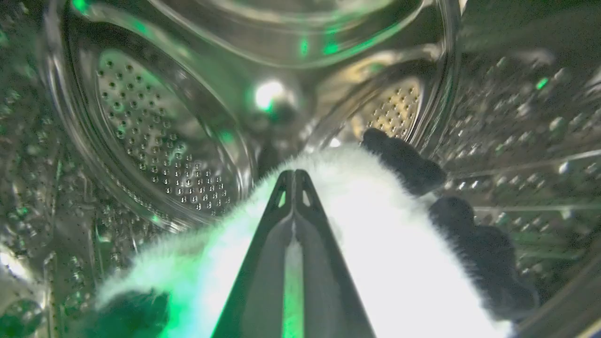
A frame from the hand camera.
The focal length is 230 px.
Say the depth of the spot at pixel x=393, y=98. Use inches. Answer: 14.2 in
